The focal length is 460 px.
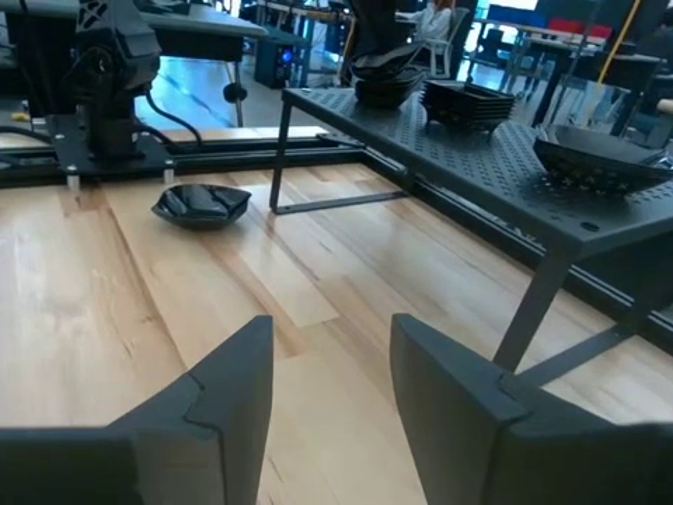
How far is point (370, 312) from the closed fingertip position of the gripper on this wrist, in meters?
0.29

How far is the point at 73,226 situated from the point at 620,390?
49.1 centimetres

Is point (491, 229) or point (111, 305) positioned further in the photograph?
point (491, 229)

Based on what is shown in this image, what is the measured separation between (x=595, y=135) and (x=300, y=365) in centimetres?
26.8

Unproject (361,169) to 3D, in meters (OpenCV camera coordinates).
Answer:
(0.035, -0.126, 0.698)

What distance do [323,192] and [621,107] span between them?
263.2 cm

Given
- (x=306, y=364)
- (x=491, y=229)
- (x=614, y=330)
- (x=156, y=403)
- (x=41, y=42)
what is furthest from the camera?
(x=41, y=42)

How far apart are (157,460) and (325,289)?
0.38 metres

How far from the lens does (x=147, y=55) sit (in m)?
0.47

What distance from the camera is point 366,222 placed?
54.3cm

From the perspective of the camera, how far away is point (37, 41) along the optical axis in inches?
27.11

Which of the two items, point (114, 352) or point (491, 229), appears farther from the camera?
point (491, 229)

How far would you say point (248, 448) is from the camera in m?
0.07

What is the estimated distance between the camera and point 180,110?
3.23 m

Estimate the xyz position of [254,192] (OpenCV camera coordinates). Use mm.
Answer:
(-103, -74, 559)

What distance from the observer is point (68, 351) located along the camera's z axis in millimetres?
287

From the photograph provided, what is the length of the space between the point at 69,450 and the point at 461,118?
0.41m

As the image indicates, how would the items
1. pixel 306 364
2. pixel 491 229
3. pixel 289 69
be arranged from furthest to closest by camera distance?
1. pixel 289 69
2. pixel 491 229
3. pixel 306 364

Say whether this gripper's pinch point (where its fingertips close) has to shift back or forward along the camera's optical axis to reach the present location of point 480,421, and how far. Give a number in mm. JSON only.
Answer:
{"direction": "back", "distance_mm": 42}

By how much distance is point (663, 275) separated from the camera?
0.42 metres

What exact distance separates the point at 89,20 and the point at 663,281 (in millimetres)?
593

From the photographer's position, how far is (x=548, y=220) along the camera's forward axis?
0.27m

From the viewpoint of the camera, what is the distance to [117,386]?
272 millimetres

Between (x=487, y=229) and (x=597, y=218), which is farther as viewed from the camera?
(x=487, y=229)

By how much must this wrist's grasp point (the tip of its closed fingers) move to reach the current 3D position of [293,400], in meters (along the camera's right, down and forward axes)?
(-0.028, 0.076, 0.184)

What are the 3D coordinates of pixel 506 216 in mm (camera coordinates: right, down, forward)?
(101, -21, 283)

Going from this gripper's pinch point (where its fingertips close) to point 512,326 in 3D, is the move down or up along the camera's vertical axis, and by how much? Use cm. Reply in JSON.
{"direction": "down", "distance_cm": 2.6}
